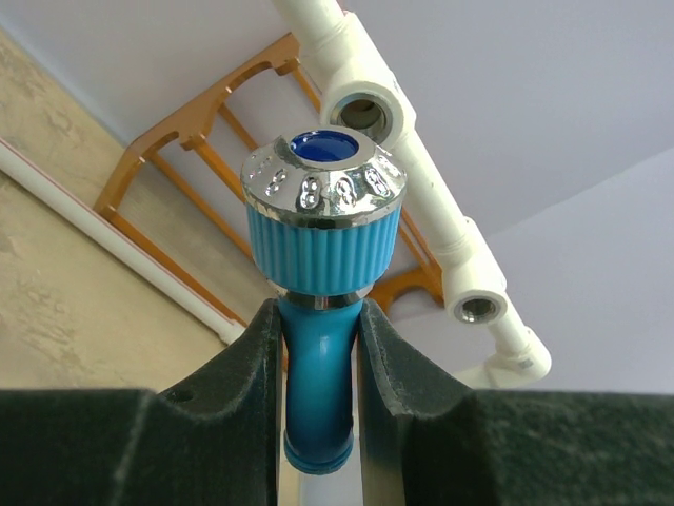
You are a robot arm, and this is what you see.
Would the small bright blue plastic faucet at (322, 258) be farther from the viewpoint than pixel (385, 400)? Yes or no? yes
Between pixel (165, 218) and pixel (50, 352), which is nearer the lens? pixel (50, 352)
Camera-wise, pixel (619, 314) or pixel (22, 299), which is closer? pixel (22, 299)
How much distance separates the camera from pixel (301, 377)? 121 millimeters
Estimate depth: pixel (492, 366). 389 millimeters
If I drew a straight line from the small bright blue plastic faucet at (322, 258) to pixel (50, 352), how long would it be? 431 millimeters
